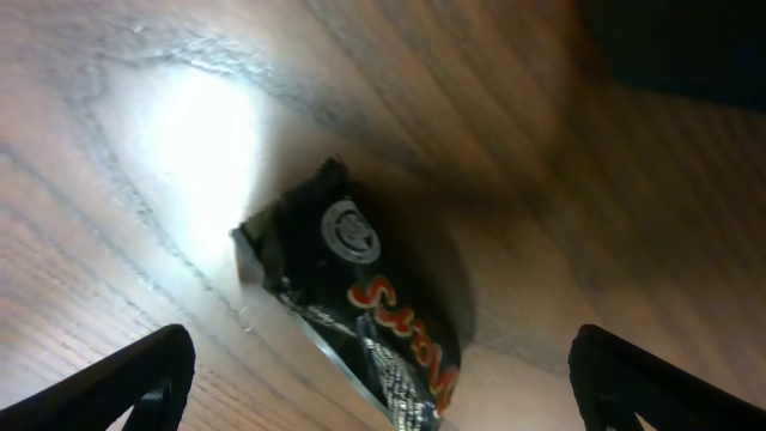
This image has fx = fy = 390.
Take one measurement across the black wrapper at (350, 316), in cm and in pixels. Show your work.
Physical size ≈ 2.6 cm
Endpoints: (315, 341), (404, 280)
Size in the image = √((404 − 315)² + (341 − 280)²) = 108 px
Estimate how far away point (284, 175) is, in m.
0.100
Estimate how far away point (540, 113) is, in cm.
9.3
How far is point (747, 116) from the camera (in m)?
0.092
